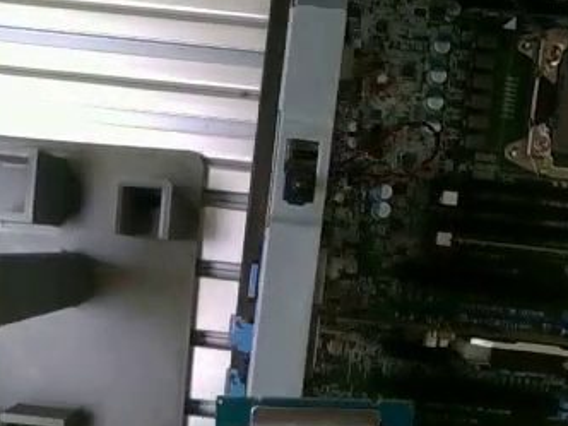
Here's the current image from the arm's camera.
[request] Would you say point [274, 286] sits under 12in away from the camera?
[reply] Yes
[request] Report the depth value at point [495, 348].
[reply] 11.2in
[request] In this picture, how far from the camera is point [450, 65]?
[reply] 14.2in
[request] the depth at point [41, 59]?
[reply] 15.1in
